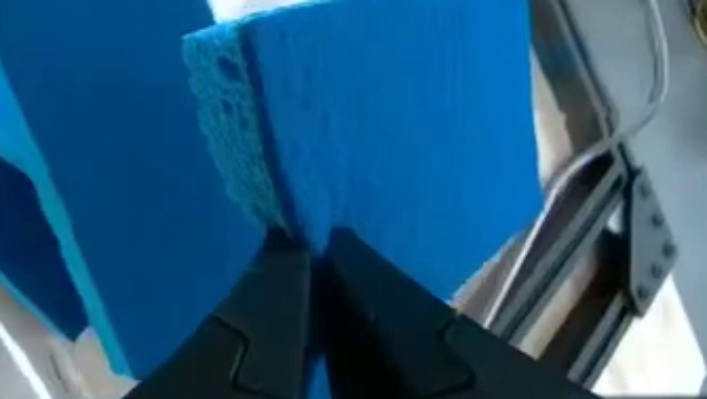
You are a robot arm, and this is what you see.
Tell me which of the spot at pixel (11, 3) and the spot at pixel (632, 241) sits nearer to the lens.
spot at pixel (11, 3)
i need the depth for the blue rectangular sponge at pixel (402, 108)
Give it in mm. Digits only.
118
How much larger is the depth of the spot at pixel (522, 298) than that of the spot at pixel (252, 300)? Give it in mm. Digits only.
257
How far into the scene is the spot at pixel (511, 188), counting from the camera? Give it in mm. Digits only.
145
